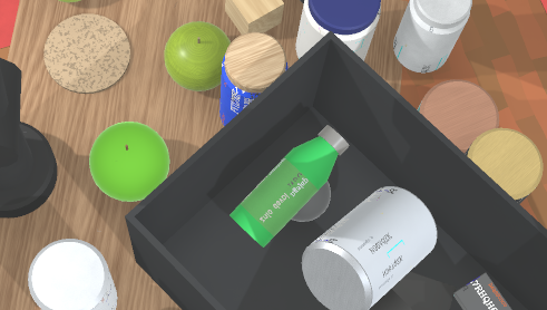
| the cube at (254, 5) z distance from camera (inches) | 44.5 |
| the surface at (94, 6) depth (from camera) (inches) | 46.0 |
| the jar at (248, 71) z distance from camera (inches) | 39.4 |
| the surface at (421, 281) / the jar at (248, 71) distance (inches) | 10.3 |
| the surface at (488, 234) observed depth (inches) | 40.4 |
